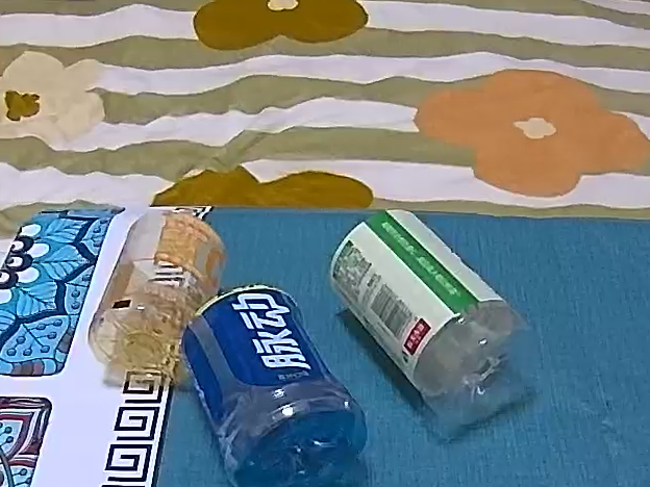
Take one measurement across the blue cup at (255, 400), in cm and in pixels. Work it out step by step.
True size ~ 5.9 cm
Edge pixels: (206, 420), (331, 372)
Apparent size = sqrt((331 - 206)**2 + (420 - 372)**2) = 134 px
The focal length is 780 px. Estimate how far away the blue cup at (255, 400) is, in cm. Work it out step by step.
Distance from the camera = focal length * true size / apparent size = 780 * 5.9 / 134 = 34.3 cm
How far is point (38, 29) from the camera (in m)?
1.13
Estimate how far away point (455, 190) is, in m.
0.82
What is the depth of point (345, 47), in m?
1.03
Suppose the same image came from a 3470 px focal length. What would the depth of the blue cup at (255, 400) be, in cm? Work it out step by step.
Distance from the camera = focal length * true size / apparent size = 3470 * 5.9 / 134 = 152.8 cm
